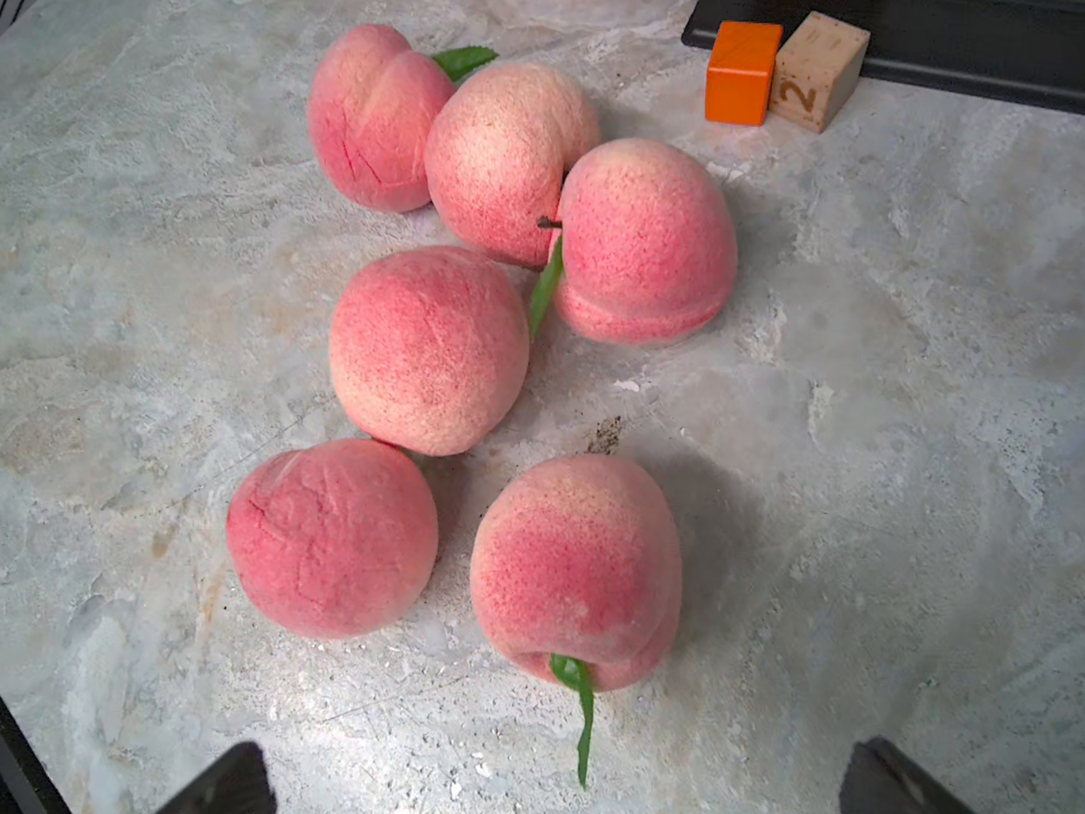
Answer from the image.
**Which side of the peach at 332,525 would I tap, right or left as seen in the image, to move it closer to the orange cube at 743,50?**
Left

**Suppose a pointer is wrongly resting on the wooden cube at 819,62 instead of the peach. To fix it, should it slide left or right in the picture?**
Left

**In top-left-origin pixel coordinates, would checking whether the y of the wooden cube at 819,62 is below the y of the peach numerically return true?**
Yes

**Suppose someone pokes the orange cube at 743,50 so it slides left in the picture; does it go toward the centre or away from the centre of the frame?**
Toward the centre

